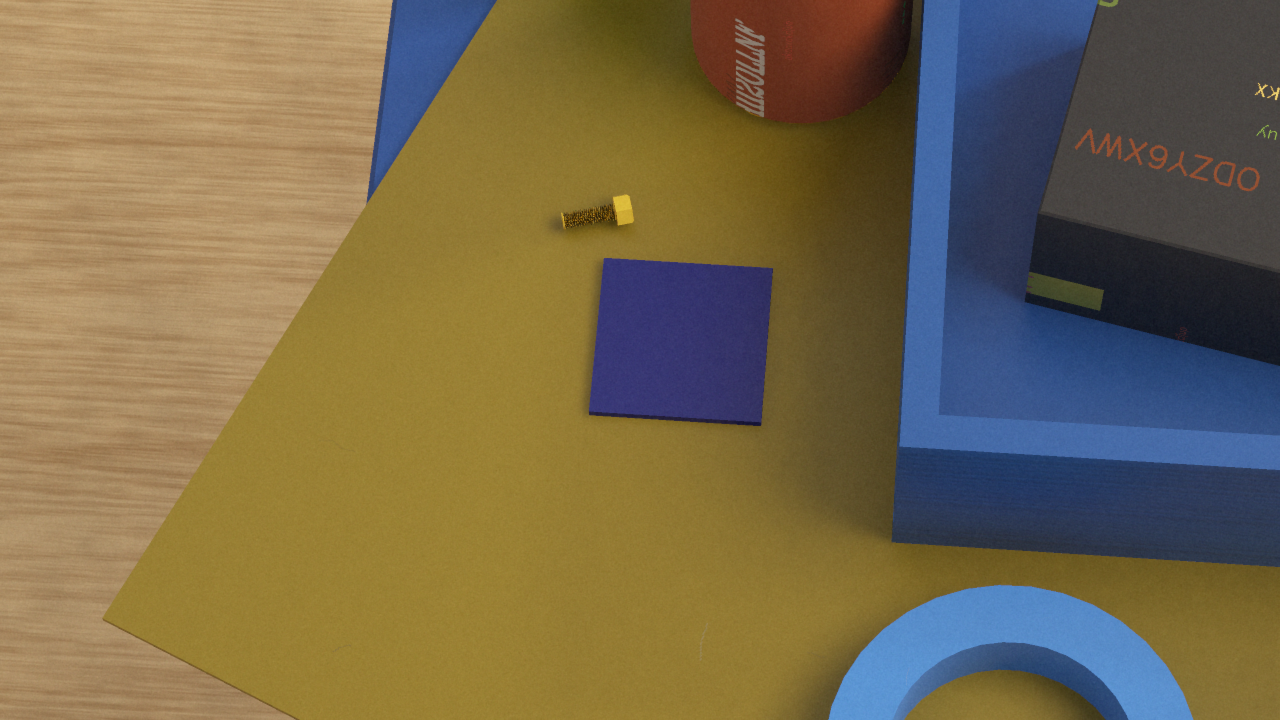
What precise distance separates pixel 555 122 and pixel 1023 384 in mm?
182

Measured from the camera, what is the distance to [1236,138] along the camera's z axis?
1149 millimetres

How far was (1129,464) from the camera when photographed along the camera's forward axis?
1.097 meters

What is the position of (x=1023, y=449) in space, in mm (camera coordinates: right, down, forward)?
(114, 27, 1098)

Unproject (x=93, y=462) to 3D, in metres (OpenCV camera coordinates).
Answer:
(-0.276, 0.052, 1.859)

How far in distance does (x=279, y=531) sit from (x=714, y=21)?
0.217 metres

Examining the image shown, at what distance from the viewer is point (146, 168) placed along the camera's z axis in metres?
1.930

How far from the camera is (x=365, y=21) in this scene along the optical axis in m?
1.964

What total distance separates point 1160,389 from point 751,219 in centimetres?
14.6

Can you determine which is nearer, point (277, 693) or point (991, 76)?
point (277, 693)

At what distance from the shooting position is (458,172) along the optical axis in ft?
4.031

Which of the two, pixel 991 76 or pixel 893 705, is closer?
pixel 893 705

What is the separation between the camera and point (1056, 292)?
3.887ft

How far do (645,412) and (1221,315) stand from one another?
0.186 metres

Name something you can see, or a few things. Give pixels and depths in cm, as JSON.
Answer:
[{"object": "tile", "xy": [681, 342], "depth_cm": 119.6}]

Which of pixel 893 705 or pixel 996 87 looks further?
pixel 996 87

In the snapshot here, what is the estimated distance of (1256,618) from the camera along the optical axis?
3.781 ft

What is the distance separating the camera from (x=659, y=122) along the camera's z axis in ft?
4.050
